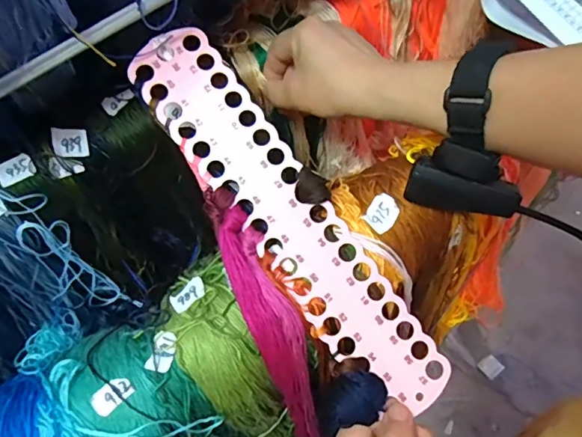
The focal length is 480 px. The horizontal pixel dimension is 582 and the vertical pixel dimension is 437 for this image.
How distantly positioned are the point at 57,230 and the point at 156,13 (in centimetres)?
17.6

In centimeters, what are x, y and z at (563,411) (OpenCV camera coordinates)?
(19.1, 13.5, 33.5)

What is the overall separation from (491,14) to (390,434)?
1.257 ft

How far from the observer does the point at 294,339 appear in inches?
11.86

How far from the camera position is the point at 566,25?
15.68 inches

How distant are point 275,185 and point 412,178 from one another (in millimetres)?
91

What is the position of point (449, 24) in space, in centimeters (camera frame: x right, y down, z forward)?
(16.3, -19.9, 49.1)

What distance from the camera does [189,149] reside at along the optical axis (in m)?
0.309

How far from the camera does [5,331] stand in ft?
1.308

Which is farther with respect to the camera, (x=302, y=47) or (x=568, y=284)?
(x=568, y=284)

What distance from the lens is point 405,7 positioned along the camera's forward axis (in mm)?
442

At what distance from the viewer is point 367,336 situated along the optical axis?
30.7 cm

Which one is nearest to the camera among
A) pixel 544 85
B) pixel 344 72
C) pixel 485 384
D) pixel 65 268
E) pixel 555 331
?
pixel 544 85

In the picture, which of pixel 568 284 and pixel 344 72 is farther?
pixel 568 284

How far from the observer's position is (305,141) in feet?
1.532

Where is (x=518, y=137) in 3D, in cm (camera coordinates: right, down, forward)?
(13.3, -4.7, 27.9)

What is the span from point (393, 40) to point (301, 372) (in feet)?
1.042

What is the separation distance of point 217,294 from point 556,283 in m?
1.434

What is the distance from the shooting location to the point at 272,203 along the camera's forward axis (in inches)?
12.23

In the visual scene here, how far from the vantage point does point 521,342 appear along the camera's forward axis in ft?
4.387

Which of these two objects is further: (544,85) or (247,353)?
(247,353)

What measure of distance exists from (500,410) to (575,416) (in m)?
1.008

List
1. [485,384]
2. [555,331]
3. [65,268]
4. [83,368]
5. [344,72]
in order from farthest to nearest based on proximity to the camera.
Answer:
[555,331]
[485,384]
[65,268]
[344,72]
[83,368]
